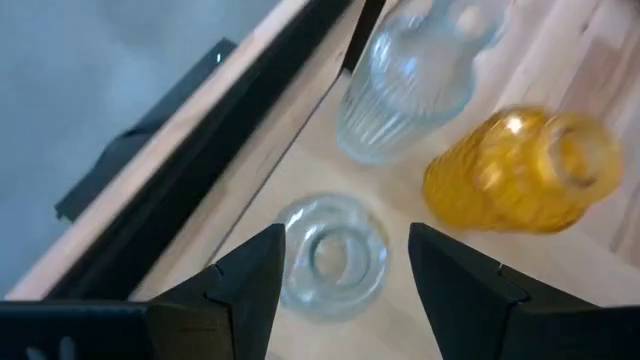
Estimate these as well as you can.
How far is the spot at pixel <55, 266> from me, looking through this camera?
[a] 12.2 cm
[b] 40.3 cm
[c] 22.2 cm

c

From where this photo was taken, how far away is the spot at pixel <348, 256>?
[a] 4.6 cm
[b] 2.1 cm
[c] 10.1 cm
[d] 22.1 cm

d

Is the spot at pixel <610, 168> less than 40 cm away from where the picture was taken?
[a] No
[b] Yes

b

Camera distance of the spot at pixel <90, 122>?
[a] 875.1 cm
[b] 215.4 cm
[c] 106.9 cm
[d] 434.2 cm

c

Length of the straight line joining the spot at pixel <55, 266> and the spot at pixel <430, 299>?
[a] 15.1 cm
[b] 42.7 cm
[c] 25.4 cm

c

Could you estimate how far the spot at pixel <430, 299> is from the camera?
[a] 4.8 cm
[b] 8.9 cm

b

